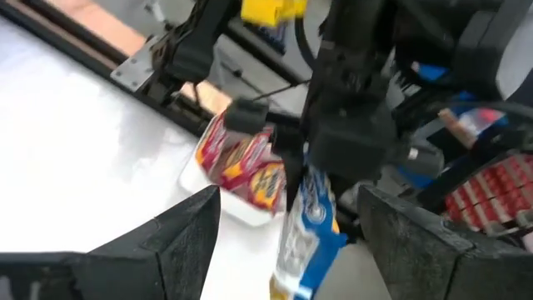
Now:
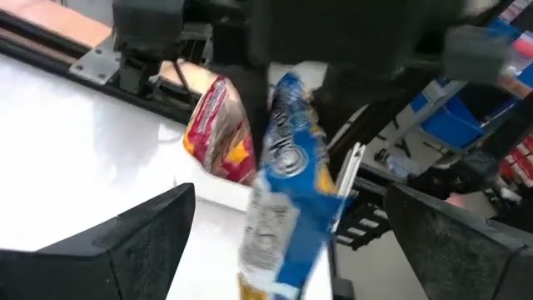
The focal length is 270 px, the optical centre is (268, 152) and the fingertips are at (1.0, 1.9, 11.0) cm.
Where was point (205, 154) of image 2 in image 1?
[211, 167]
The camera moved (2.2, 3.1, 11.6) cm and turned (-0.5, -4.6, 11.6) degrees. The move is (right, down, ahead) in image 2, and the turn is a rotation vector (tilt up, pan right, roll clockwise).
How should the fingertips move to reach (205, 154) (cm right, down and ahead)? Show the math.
Same point in image 1: (211, 167)
Lens distortion: small
With the camera's turn undone = (211, 167) rotated by (0.5, 4.6, -11.6) degrees = (237, 173)
Disparity in x = 237 - 205 = 32 px
Pixels from centre = 237 - 268 = -31 px
Depth = (focal length · move right - pixels from centre · move ahead) / disparity = (270 · 2.2 - (-31) · 11.6) / 32 = (594 - (-359.6)) / 32 = 953.6 / 32 = 29.8 cm
Right of the camera = (x - centre x) · depth / focal length = (205 - 268) · 29.8 / 270 = -7.0 cm
Down from the camera = (y - centre y) · depth / focal length = (154 - 152) · 29.8 / 270 = 0.2 cm
From the fingertips = (right, down, depth) - fingertips = (-7.0, 0.2, 29.8) - (1.0, 1.9, 11.0) = (-8.0, -1.7, 18.8) cm
Would the fingertips close on that exact spot? no
